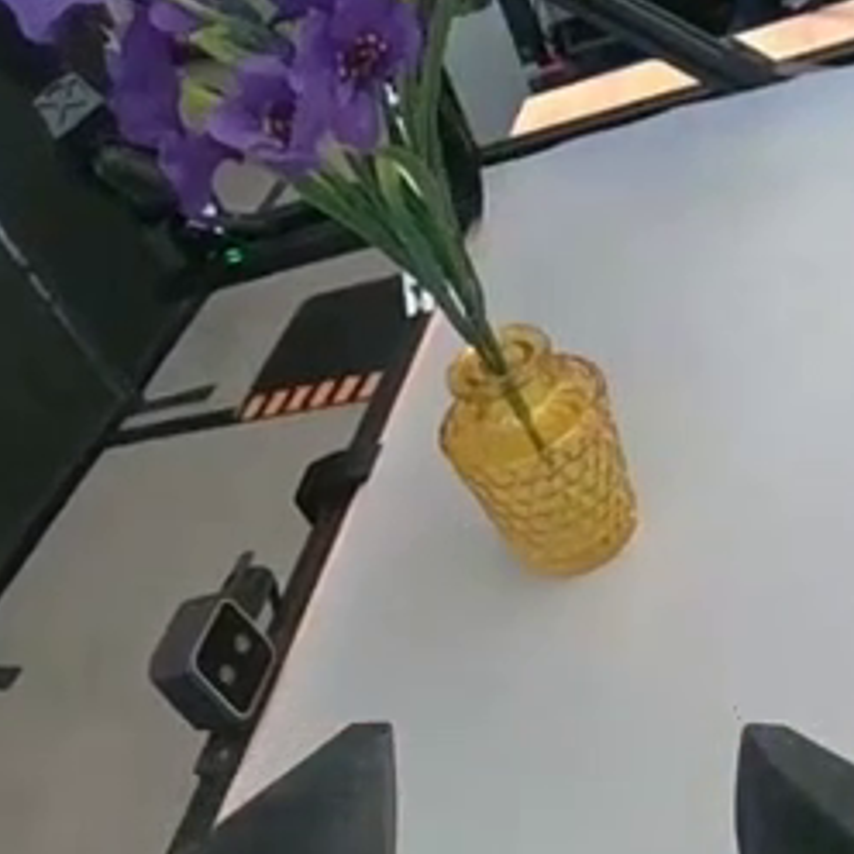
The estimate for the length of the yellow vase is 100mm.
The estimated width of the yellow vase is 68mm.
